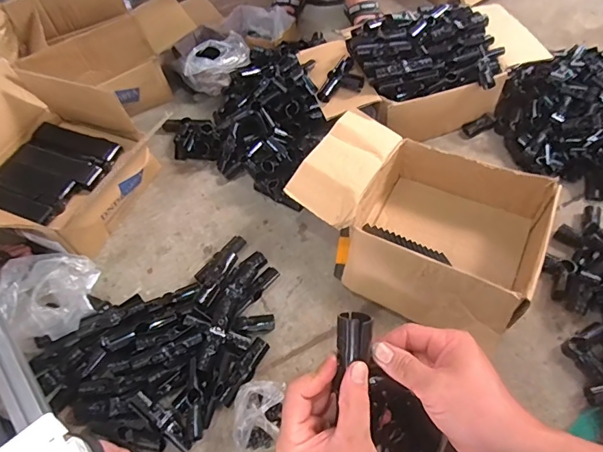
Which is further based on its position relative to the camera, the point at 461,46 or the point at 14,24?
the point at 14,24

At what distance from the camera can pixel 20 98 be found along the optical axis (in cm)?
107.5

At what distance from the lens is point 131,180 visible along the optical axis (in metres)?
1.02

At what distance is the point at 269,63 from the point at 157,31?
44.4 cm

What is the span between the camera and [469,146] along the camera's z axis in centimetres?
107.6

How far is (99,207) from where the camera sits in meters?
0.94

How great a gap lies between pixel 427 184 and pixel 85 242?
2.554 ft

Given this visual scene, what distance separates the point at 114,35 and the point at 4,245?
580 millimetres

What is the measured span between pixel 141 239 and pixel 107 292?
0.463 feet

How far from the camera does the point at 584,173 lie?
96.9 cm

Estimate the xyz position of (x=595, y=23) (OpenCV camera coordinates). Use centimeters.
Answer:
(93.1, -64.2, 137.8)

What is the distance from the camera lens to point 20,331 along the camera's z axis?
804mm

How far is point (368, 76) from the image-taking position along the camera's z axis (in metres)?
1.04

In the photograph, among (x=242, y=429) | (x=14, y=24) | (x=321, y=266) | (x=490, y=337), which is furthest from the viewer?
(x=14, y=24)

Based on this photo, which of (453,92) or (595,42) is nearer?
(453,92)

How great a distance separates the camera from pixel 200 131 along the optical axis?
3.542ft

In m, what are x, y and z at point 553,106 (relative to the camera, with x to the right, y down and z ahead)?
(0.604, -0.287, 1.041)

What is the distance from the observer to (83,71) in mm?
1112

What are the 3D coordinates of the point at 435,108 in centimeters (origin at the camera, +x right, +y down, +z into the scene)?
(32.0, -28.1, 103.8)

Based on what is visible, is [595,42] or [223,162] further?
[595,42]

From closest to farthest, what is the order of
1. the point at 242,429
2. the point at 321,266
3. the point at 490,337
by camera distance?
1. the point at 242,429
2. the point at 490,337
3. the point at 321,266

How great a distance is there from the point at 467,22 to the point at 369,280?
2.224ft

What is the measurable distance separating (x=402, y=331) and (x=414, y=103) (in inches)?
29.28
